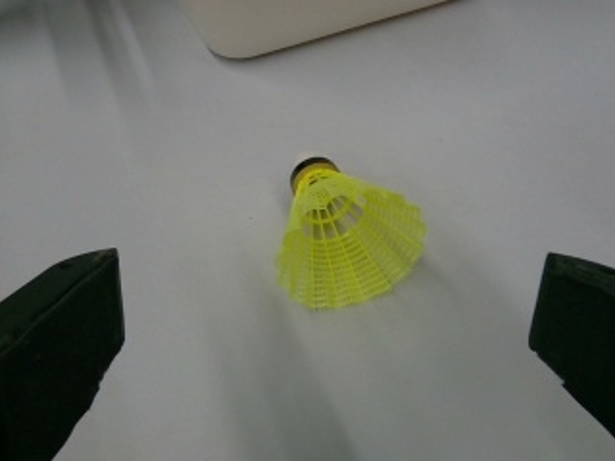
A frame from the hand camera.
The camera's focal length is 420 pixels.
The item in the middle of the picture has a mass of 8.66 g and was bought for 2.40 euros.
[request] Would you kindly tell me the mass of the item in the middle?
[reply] Its mass is 8.66 g.
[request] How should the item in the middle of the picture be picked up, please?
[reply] Please hold it gently by its rounded base so that the flared skirt isn't crushed.
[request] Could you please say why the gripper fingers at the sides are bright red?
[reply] They're actually black, not red.
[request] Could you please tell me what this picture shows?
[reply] A yellow shuttlecock is lying on a plain white surface, with part of a pale, round-cornered object at the top edge and a dark gripper finger on each side.
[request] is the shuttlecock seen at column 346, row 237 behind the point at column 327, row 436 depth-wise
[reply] Yes.
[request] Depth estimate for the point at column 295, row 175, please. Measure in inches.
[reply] 8.4
